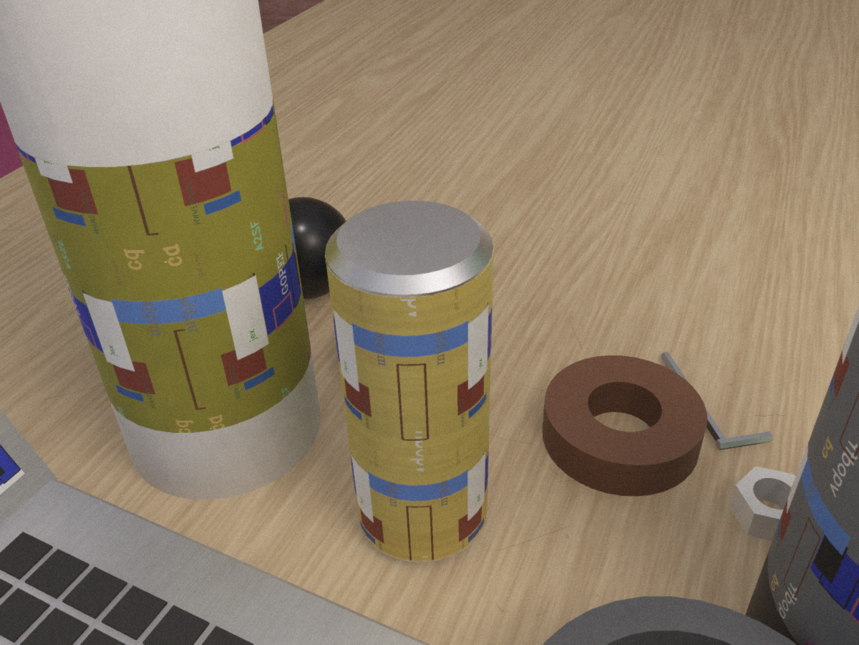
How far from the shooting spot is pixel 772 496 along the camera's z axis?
0.328m

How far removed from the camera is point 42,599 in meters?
0.289

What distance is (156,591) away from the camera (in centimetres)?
29.0

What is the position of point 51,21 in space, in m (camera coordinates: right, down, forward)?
(-0.104, -0.083, 0.219)

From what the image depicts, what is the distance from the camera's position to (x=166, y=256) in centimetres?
26.7

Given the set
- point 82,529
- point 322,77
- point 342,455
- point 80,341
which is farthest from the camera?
point 322,77

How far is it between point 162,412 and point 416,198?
0.927 ft

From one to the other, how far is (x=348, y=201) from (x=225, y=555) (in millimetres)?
298

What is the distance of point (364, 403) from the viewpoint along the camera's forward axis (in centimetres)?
26.4

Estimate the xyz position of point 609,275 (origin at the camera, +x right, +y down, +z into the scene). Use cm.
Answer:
(10.5, -2.7, 46.6)

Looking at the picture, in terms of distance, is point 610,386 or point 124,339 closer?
point 124,339

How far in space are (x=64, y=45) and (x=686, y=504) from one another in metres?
0.280

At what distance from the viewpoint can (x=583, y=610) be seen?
293mm

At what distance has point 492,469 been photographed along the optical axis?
13.71 inches

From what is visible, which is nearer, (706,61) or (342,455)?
(342,455)

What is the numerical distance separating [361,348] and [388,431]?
0.034 metres

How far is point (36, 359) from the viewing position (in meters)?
0.418

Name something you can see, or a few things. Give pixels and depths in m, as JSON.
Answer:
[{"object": "nut", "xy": [761, 489], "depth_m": 0.327}]
